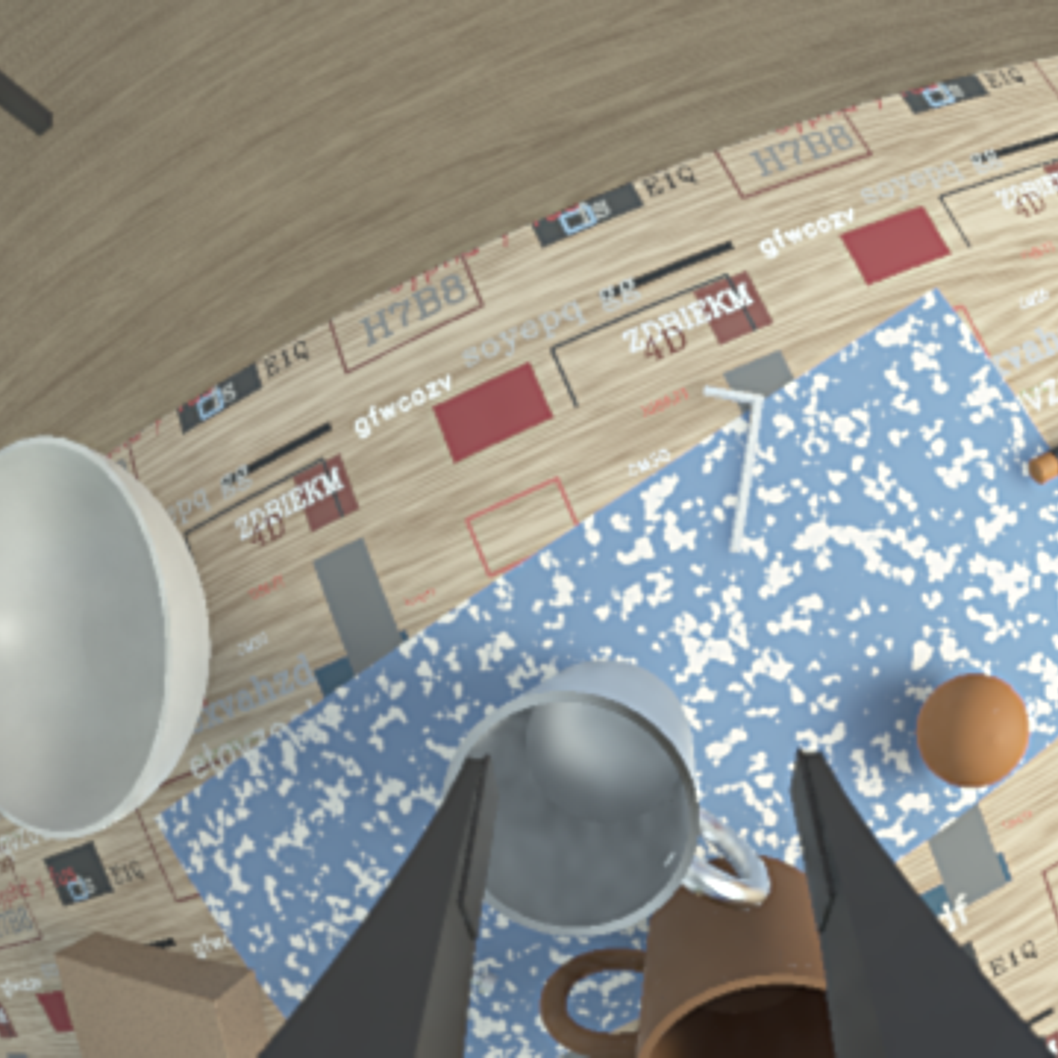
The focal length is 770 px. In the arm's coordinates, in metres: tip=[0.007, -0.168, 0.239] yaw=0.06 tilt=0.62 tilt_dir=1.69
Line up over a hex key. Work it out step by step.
Hex key: at (747, 456)
Going straight down, the gripper lands at: (665, 660)
Offset right in the picture ≈ 0.037 m
Offset up in the picture ≈ 0.083 m
Picture right, in the arm's axes = (cos(yaw), sin(yaw)) = (cos(0.06), sin(0.06)) = (0.998, 0.060)
Picture up, in the arm's axes = (-sin(yaw), cos(yaw)) = (-0.060, 0.998)
Move = offset right × picture right + offset up × picture up = 0.037 × (0.998, 0.060) + 0.083 × (-0.060, 0.998) = (0.032, 0.085) m
Target = tip + move = (0.007, -0.168) + (0.032, 0.085) = (0.039, -0.083) m
Distance to move = √(0.032² + 0.085²) = 0.091 m
Lined up before moving (within 0.02 m)? 0.091 ≥ 0.02, so no
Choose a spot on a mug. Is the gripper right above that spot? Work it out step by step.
Mug: at (601, 806)
Going straight down, the gripper lands at: (665, 660)
Offset right in the picture ≈ -0.029 m
Offset up in the picture ≈ -0.062 m
Picture right, in the arm's axes = (cos(yaw), sin(yaw)) = (cos(0.06), sin(0.06)) = (0.998, 0.060)
Picture up, in the arm's axes = (-sin(yaw), cos(yaw)) = (-0.060, 0.998)
Move = offset right × picture right + offset up × picture up = -0.029 × (0.998, 0.060) + (-0.062) × (-0.060, 0.998) = (-0.025, -0.064) m
Target = tip + move = (0.007, -0.168) + (-0.025, -0.064) = (-0.018, -0.232) m
Distance to move = √((-0.025)² + (-0.064)²) = 0.069 m
Lined up (within 0.02 m)? 0.069 ≥ 0.02, so no
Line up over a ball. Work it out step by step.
Ball: at (974, 730)
Going straight down, the gripper lands at: (665, 660)
Offset right in the picture ≈ 0.116 m
Offset up in the picture ≈ -0.029 m
Picture right, in the arm's axes = (cos(yaw), sin(yaw)) = (cos(0.06), sin(0.06)) = (0.998, 0.060)
Picture up, in the arm's axes = (-sin(yaw), cos(yaw)) = (-0.060, 0.998)
Move = offset right × picture right + offset up × picture up = 0.116 × (0.998, 0.060) + (-0.029) × (-0.060, 0.998) = (0.118, -0.022) m
Target = tip + move = (0.007, -0.168) + (0.118, -0.022) = (0.125, -0.190) m
Distance to move = √(0.118² + (-0.022)²) = 0.120 m
Lined up before moving (within 0.02 m)? 0.120 ≥ 0.02, so no
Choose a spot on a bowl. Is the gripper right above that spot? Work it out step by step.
Bowl: at (63, 636)
Going straight down, the gripper lands at: (665, 660)
Offset right in the picture ≈ -0.315 m
Offset up in the picture ≈ 0.006 m
Picture right, in the arm's axes = (cos(yaw), sin(yaw)) = (cos(0.06), sin(0.06)) = (0.998, 0.060)
Picture up, in the arm's axes = (-sin(yaw), cos(yaw)) = (-0.060, 0.998)
Move = offset right × picture right + offset up × picture up = -0.315 × (0.998, 0.060) + 0.006 × (-0.060, 0.998) = (-0.315, -0.013) m
Target = tip + move = (0.007, -0.168) + (-0.315, -0.013) = (-0.308, -0.181) m
Distance to move = √((-0.315)² + (-0.013)²) = 0.315 m
Lined up (within 0.02 m)? 0.315 ≥ 0.02, so no
